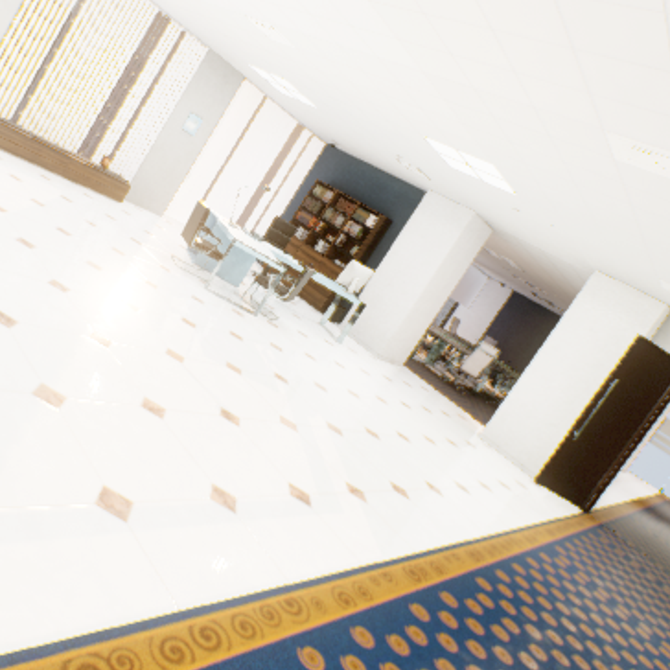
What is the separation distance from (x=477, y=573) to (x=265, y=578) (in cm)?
222

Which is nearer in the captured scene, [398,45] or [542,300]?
[398,45]

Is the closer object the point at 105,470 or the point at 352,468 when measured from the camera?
the point at 105,470

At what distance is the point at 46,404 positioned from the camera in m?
2.87

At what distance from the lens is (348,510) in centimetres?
416

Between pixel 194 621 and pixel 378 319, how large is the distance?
873 cm

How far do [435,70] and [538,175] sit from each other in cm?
188

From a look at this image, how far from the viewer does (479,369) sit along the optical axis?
12.9 meters

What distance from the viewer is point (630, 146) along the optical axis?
13.5ft

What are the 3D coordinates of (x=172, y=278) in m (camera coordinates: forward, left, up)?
(6.75, 1.95, 0.68)

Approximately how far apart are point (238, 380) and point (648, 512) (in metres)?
11.5

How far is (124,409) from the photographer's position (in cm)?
334

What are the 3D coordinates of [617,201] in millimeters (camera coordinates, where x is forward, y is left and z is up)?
(5476, -2402, 1213)

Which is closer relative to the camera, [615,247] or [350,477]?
[350,477]

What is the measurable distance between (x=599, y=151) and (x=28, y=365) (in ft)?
13.6

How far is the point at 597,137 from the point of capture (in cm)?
427

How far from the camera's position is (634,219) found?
18.9 feet

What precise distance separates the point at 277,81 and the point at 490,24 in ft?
19.9

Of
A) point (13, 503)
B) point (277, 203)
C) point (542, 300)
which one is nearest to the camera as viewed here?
point (13, 503)

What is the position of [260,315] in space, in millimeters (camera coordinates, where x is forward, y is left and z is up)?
(7937, 1046, 297)

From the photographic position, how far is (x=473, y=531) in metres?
5.46

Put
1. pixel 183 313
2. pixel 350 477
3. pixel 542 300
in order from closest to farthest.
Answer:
pixel 350 477 < pixel 183 313 < pixel 542 300

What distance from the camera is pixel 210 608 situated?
96.1 inches
